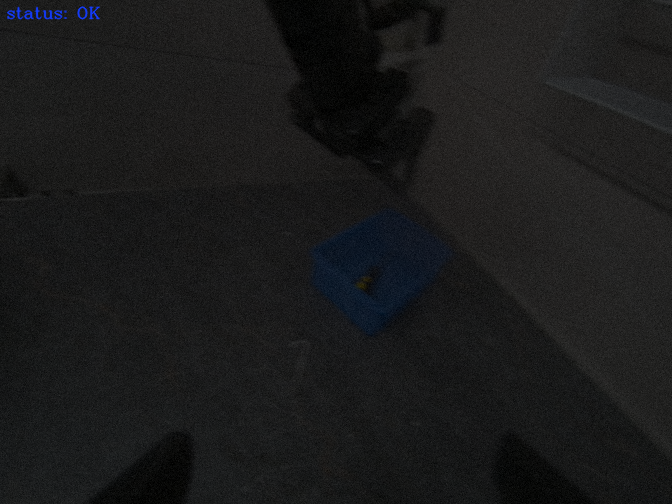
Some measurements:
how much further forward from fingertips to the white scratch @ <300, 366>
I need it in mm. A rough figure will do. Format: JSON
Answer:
{"value_mm": 215}
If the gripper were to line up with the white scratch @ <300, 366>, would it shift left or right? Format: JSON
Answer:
{"value": "left"}
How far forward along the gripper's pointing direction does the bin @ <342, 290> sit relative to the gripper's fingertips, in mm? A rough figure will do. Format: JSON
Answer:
{"value_mm": 288}
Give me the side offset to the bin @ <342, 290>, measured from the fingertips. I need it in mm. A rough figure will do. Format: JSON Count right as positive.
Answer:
{"right_mm": -5}
